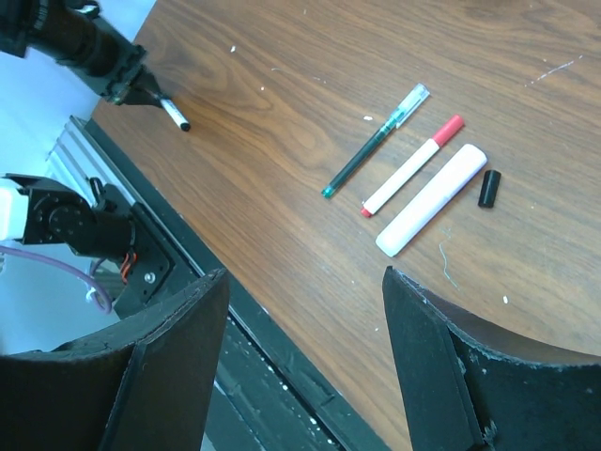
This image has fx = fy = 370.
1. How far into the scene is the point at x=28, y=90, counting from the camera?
58.3 centimeters
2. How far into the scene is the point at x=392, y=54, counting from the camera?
37.8 centimeters
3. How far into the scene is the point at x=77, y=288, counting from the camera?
56.0 centimeters
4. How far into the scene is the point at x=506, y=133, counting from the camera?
31.4 centimeters
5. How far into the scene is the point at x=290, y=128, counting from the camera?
42.4 centimeters
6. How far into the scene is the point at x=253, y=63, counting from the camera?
46.9 centimeters
